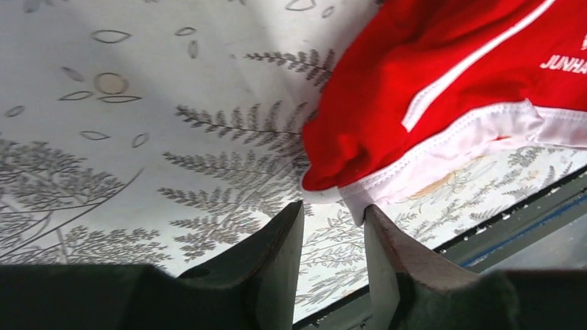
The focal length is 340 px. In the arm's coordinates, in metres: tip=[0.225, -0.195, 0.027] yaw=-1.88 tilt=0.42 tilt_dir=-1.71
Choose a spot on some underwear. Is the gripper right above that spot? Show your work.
Underwear: pixel (497, 62)
Going straight down, the gripper lands at: (316, 180)
Offset right in the image ≈ 0.075 m
Offset up in the image ≈ 0.052 m
Image right, in the arm's axes = (cos(yaw), sin(yaw)) = (cos(-1.88), sin(-1.88)) = (-0.304, -0.953)
Image up, in the arm's axes = (-sin(yaw), cos(yaw)) = (0.953, -0.304)
Move = offset right · image right + offset up · image up = 0.075 · (-0.304, -0.953) + 0.052 · (0.953, -0.304) = (0.027, -0.087) m
Target = tip + move = (0.225, -0.195) + (0.027, -0.087) = (0.252, -0.282) m
Distance to move = √(0.027² + (-0.087)²) = 0.091 m
Lined up (within 0.02 m)? 0.091 ≥ 0.02, so no
